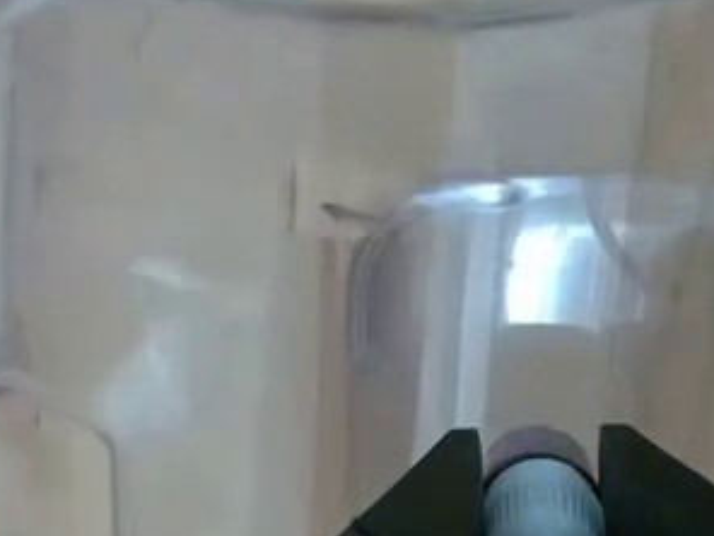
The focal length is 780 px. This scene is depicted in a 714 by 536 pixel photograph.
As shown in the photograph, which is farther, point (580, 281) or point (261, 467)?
point (261, 467)

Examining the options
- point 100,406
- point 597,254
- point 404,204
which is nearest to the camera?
point 597,254

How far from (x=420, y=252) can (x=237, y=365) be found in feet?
0.19

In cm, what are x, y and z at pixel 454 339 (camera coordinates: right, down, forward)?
(2.3, 1.7, 18.1)

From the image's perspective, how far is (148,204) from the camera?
0.22 m

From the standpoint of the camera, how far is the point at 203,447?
211 mm

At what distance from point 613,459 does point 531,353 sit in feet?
0.27

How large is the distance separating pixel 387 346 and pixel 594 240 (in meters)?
0.06

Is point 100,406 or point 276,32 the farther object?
point 100,406

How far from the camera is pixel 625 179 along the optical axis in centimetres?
16.5

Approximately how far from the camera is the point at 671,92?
0.529 feet

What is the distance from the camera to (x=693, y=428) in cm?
15.7

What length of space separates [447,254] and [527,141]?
1.24 inches

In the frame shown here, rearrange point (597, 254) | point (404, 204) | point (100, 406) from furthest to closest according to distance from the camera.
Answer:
point (100, 406) > point (404, 204) > point (597, 254)

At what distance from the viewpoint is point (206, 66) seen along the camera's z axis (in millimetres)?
213

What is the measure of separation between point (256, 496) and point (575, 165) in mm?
115

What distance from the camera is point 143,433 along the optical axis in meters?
0.22

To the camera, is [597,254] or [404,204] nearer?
[597,254]

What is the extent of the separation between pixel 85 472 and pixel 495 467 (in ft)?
0.53

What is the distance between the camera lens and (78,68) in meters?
0.23

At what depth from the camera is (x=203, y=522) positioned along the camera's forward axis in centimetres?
21.1

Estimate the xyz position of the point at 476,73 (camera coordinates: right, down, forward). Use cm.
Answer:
(2.8, -4.4, 18.0)

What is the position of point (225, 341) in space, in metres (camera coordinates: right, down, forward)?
(-0.033, 0.019, 0.209)
